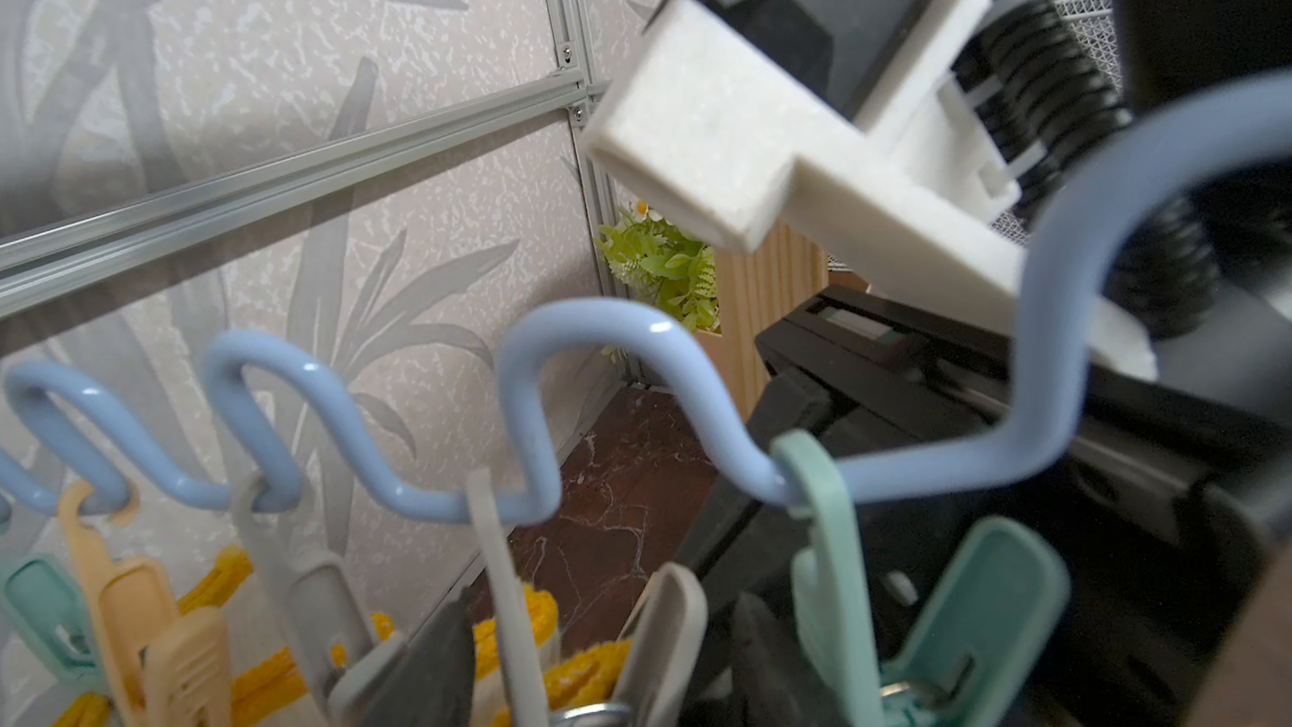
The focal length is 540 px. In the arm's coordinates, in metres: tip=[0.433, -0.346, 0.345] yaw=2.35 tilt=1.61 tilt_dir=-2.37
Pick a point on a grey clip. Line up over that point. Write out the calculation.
Grey clip: pixel (585, 714)
Where the gripper would land: (602, 625)
Offset right in the picture: about -0.006 m
Offset up in the picture: about -0.007 m
Picture right, in the arm's axes = (cos(yaw), sin(yaw)) = (cos(2.35), sin(2.35)) = (-0.703, 0.711)
Picture up, in the arm's axes = (-sin(yaw), cos(yaw)) = (-0.711, -0.703)
Move = offset right * picture right + offset up * picture up = -0.006 * (-0.703, 0.711) + (-0.007) * (-0.711, -0.703) = (0.009, 0.001) m
Goal = tip + move = (0.433, -0.346) + (0.009, 0.001) = (0.442, -0.345) m
Distance to move = sqrt(0.009^2 + 0.001^2) = 0.009 m
Already lined up (within 0.02 m)? 0.009 < 0.02, so yes
